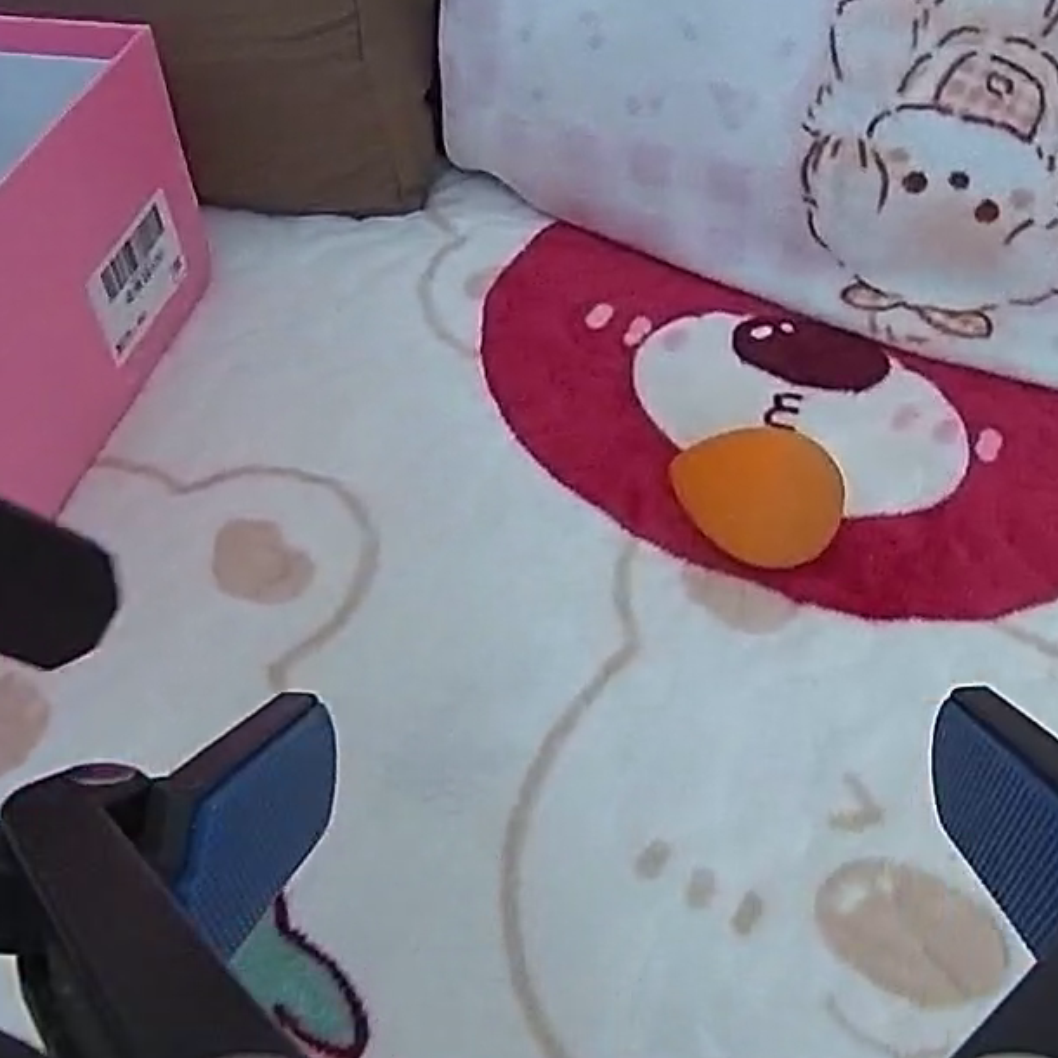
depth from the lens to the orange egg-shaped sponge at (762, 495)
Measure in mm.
The camera is 362 mm from the orange egg-shaped sponge at (762, 495).

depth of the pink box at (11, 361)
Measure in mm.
The camera is 352 mm from the pink box at (11, 361).

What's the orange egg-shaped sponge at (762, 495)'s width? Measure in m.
Something like 0.049 m.

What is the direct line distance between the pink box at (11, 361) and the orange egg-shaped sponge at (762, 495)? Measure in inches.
About 8.8 in, straight-line.

